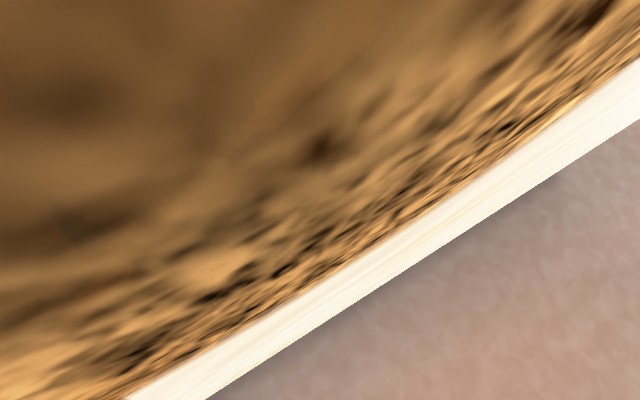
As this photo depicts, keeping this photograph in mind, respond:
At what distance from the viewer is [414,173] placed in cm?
23.5

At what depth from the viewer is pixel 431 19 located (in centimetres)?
9.2

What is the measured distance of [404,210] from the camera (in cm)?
35.2

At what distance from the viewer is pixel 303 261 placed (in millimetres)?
285

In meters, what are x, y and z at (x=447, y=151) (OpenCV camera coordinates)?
(0.090, -0.034, 0.233)

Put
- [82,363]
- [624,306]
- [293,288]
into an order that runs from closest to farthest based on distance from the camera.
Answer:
1. [82,363]
2. [293,288]
3. [624,306]

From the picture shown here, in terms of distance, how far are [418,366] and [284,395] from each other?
30.4 cm

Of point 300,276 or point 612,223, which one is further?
point 612,223

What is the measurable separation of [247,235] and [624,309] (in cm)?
107.5

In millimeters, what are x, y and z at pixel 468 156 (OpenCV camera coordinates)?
(131, -38, 292)

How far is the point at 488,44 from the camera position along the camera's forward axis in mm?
125

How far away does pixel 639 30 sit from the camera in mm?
242

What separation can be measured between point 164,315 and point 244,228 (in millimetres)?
92

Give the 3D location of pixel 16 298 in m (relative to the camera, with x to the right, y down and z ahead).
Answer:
(-0.088, 0.029, 0.096)

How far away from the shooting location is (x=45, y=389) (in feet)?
0.618

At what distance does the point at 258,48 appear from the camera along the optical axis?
0.068 m

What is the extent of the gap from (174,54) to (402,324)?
2.692 feet

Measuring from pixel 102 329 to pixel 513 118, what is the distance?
0.994 ft

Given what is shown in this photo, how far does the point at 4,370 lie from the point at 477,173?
45.0cm

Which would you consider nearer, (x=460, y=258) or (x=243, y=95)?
(x=243, y=95)

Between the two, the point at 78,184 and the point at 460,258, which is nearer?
the point at 78,184

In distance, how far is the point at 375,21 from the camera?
80 mm

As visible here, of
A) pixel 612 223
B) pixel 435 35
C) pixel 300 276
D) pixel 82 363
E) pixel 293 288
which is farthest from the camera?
pixel 612 223
